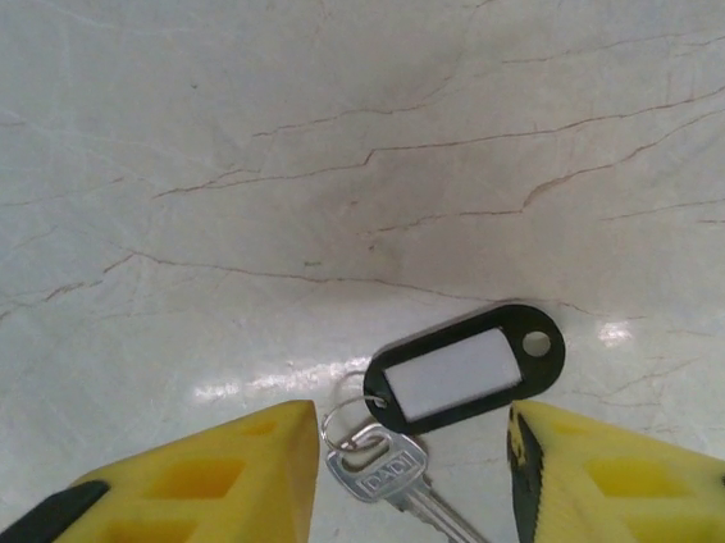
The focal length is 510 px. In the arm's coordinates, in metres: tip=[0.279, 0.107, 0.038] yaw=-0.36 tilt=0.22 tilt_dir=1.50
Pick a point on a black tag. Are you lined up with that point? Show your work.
Black tag: pixel (466, 370)
Where the gripper would land: (418, 357)
Offset right in the image ≈ 0.012 m
Offset up in the image ≈ -0.004 m
Image right, in the arm's axes = (cos(yaw), sin(yaw)) = (cos(-0.36), sin(-0.36)) = (0.936, -0.352)
Image up, in the arm's axes = (-sin(yaw), cos(yaw)) = (0.352, 0.936)
Move = offset right × image right + offset up × image up = 0.012 × (0.936, -0.352) + (-0.004) × (0.352, 0.936) = (0.010, -0.008) m
Goal = tip + move = (0.279, 0.107) + (0.010, -0.008) = (0.289, 0.099) m
Length of the move = √(0.010² + (-0.008)²) = 0.013 m
Lined up (within 0.02 m)? 0.013 < 0.02, so yes
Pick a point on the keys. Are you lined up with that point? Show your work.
Keys: pixel (384, 475)
Where the gripper would land: (418, 357)
Offset right in the image ≈ -0.009 m
Offset up in the image ≈ -0.035 m
Image right, in the arm's axes = (cos(yaw), sin(yaw)) = (cos(-0.36), sin(-0.36)) = (0.936, -0.352)
Image up, in the arm's axes = (-sin(yaw), cos(yaw)) = (0.352, 0.936)
Move = offset right × image right + offset up × image up = -0.009 × (0.936, -0.352) + (-0.035) × (0.352, 0.936) = (-0.021, -0.030) m
Goal = tip + move = (0.279, 0.107) + (-0.021, -0.030) = (0.258, 0.077) m
Length of the move = √((-0.021)² + (-0.030)²) = 0.037 m
Lined up (within 0.02 m)? 0.037 ≥ 0.02, so no
